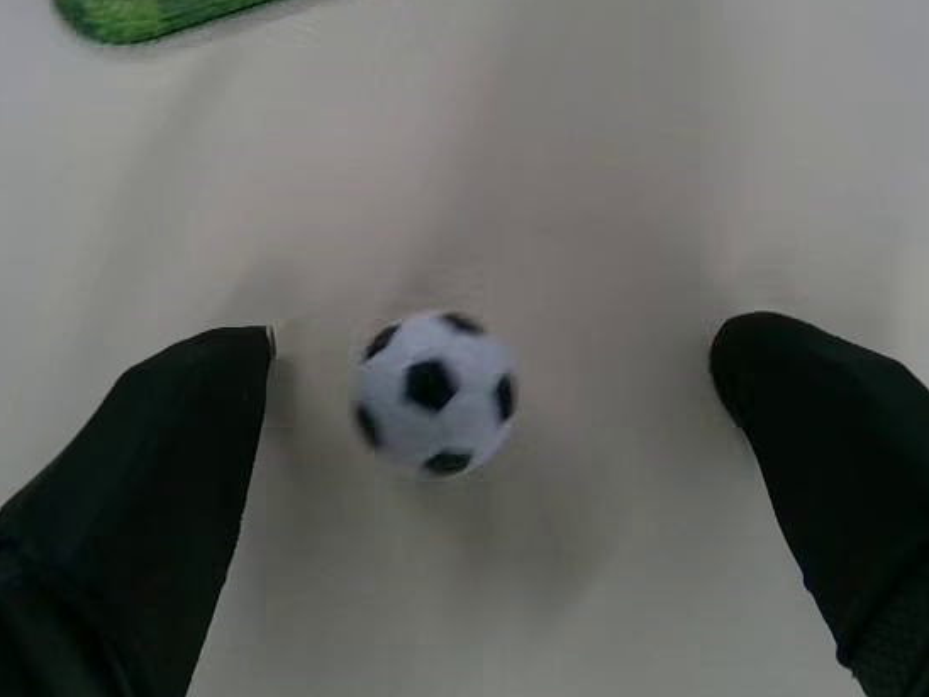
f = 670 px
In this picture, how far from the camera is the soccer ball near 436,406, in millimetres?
85 millimetres.
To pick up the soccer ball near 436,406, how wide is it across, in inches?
Roughly 0.8 inches.
